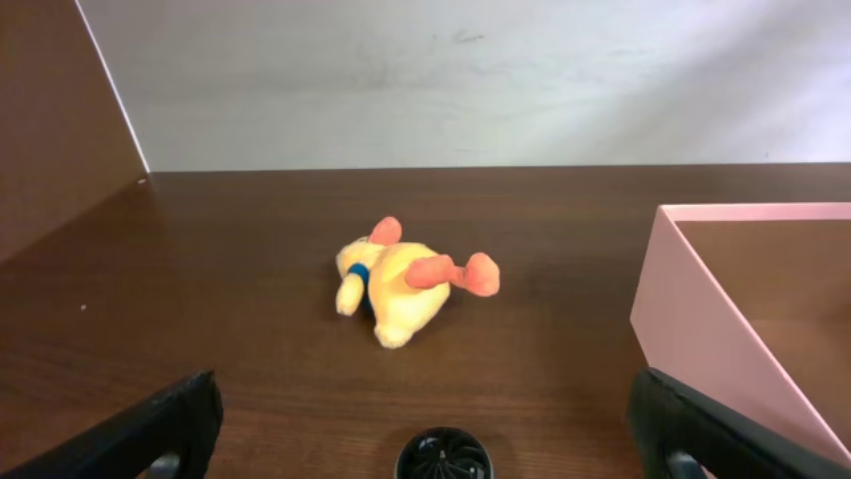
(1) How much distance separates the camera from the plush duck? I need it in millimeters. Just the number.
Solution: 318
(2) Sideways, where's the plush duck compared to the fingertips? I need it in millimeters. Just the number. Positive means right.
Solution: -22
